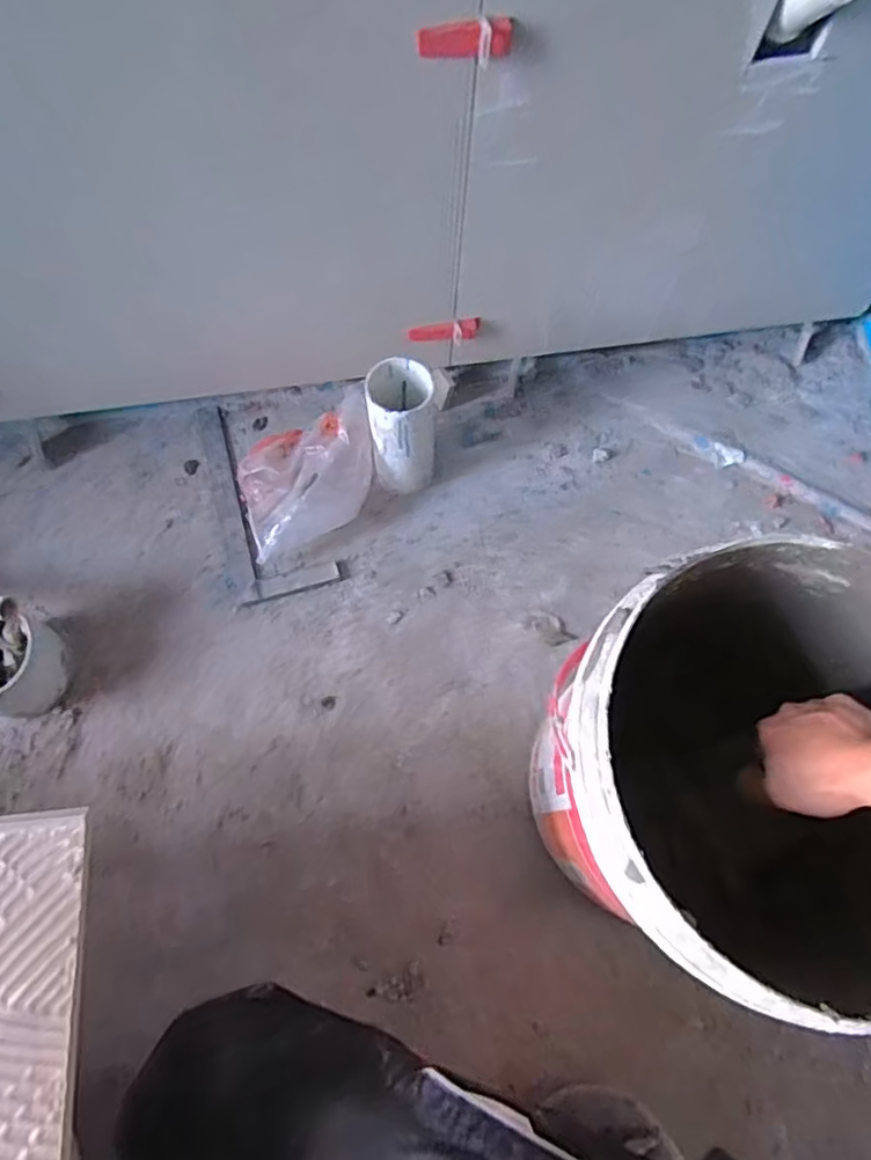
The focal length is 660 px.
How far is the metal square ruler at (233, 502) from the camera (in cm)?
85.6
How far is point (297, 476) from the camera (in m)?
0.736
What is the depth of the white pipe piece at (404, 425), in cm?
79.8
